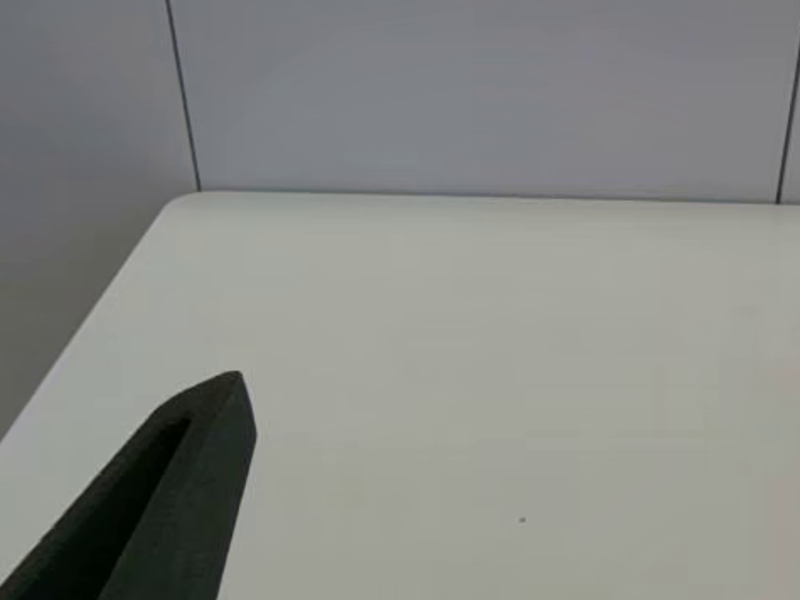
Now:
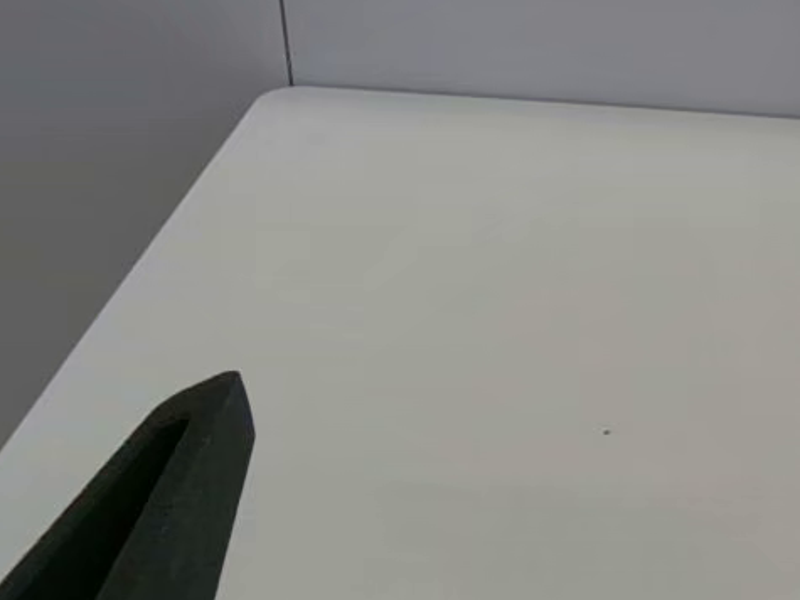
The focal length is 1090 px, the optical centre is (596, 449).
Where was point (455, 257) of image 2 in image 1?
[366, 354]
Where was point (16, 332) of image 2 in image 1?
out of view
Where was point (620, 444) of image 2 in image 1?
[535, 530]
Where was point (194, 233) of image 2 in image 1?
[104, 343]
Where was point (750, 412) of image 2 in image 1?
[660, 491]
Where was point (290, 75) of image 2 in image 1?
[196, 180]
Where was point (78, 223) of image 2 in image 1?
out of view
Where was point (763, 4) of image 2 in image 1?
[654, 96]
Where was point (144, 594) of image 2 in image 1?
on the gripper
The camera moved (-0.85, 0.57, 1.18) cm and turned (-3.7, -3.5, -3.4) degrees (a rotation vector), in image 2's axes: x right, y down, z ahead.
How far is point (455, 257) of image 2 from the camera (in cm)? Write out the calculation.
Match in image 1: (366, 354)
Lens distortion: small
With the camera's turn undone = (366, 354) rotated by (3.7, 3.5, 3.4) degrees = (441, 272)
Shift in y = 272 − 257 = 15 px
Pixels from centre = 272 − 449 = -177 px
Depth = (focal length × move down − pixels from centre × move ahead) ÷ shift = (1090 × 0.57 − (-177) × 1.18) ÷ 15 = (621.3 − (-208.86)) ÷ 15 = 830.16 ÷ 15 = 55.3 cm
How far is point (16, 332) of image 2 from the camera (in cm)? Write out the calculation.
Match in image 1: out of view, so can't triangulate
Estimated depth ≈ 86.0 cm
